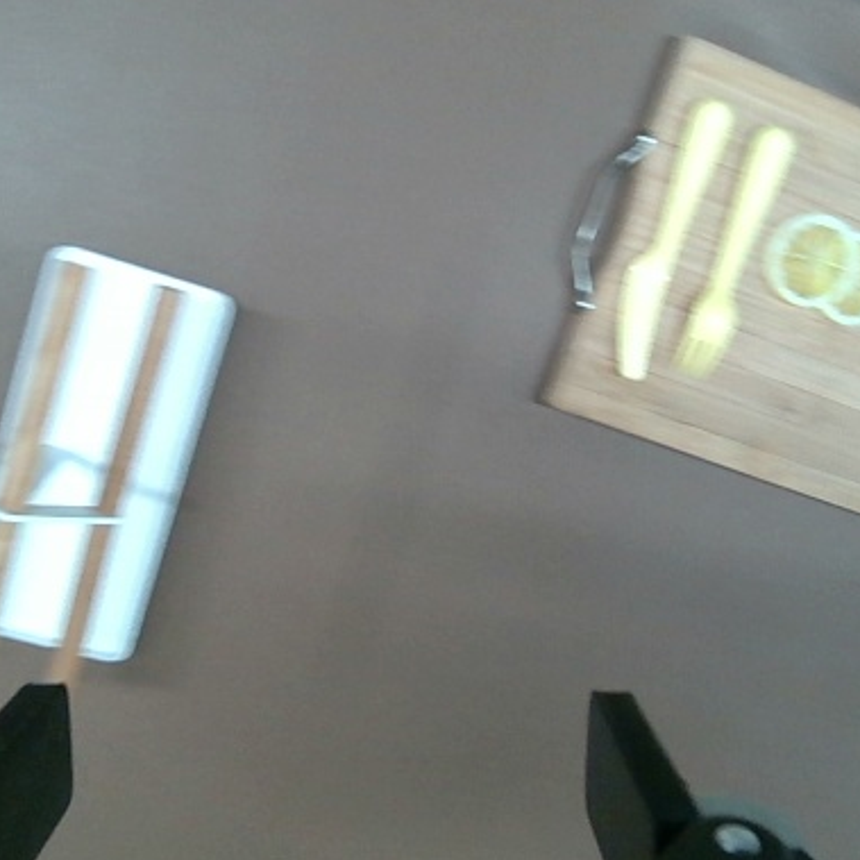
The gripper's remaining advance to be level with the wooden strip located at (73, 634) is 276 millimetres.
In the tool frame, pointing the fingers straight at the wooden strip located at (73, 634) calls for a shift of 149 millimetres left and 78 millimetres down.
